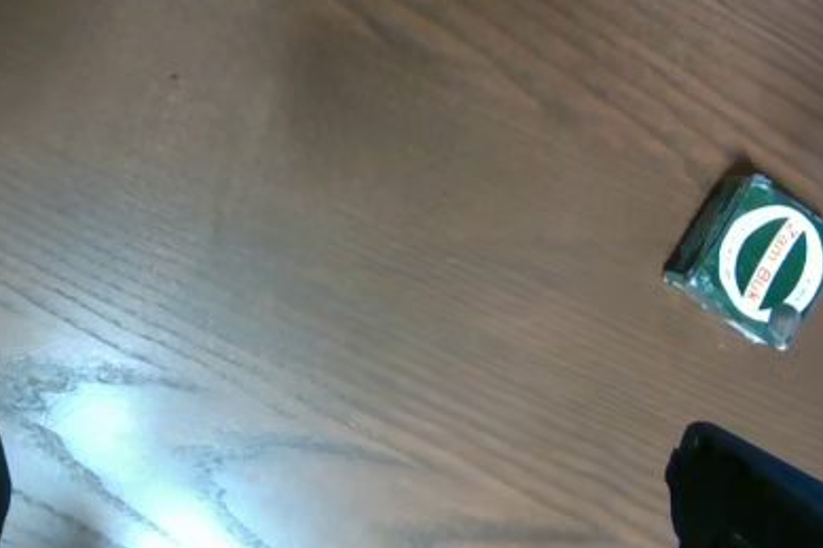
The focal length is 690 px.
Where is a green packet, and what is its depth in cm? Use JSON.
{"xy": [758, 254], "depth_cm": 32.6}
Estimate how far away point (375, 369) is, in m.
0.33
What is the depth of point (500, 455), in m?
0.34
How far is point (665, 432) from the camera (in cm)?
35.2
